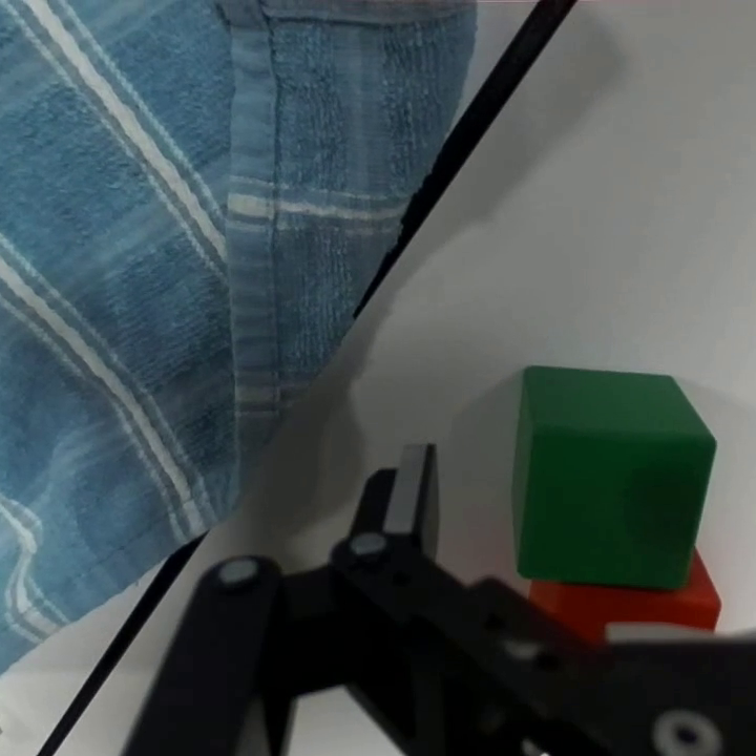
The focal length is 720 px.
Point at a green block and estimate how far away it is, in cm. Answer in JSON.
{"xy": [614, 447], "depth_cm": 19.1}
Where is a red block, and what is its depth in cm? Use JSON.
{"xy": [586, 607], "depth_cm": 21.0}
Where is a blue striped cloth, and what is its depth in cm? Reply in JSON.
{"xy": [124, 169], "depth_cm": 21.0}
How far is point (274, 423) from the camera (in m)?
0.23
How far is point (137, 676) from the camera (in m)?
0.29
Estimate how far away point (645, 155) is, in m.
0.21
